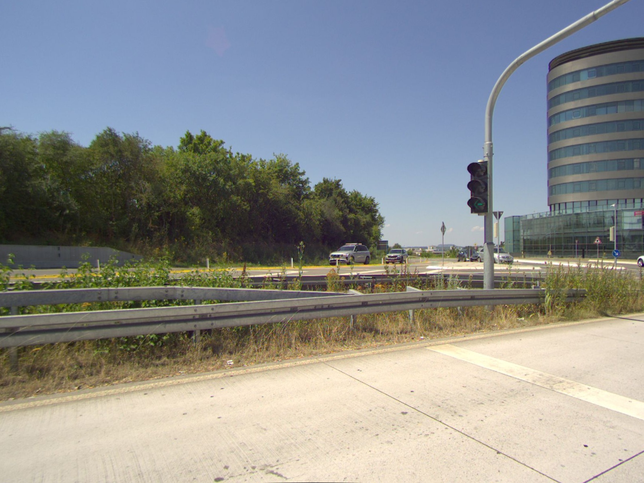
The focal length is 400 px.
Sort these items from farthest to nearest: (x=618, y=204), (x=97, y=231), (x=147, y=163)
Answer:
(x=618, y=204), (x=147, y=163), (x=97, y=231)

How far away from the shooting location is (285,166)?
1509 inches

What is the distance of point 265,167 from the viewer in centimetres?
3751

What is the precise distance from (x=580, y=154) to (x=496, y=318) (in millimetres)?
86741

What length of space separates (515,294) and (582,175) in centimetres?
8531

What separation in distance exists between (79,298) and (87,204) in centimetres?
2216

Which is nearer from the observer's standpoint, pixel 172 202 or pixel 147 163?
pixel 147 163

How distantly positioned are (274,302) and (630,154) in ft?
307

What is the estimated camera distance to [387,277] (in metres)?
8.29

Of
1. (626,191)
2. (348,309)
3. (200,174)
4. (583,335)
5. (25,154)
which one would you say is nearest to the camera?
(348,309)

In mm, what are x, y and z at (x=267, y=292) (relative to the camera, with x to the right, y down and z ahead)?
(-808, 719, 5854)

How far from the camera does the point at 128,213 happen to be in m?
25.0

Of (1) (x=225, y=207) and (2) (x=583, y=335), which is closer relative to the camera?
(2) (x=583, y=335)

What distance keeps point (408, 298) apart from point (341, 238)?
4767cm

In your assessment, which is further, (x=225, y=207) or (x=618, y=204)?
(x=618, y=204)

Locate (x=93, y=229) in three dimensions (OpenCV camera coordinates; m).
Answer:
(-13.44, -0.67, 23.09)

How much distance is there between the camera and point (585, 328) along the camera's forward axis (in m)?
7.41

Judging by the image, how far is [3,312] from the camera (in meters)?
4.96

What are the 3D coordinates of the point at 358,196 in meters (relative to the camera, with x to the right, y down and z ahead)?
(5.69, -6.92, 63.32)

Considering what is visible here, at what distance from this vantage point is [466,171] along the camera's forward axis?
8973mm

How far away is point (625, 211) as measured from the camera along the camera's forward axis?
67525 millimetres

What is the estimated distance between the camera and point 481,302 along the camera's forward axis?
898 cm

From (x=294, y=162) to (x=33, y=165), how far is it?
23.7 metres
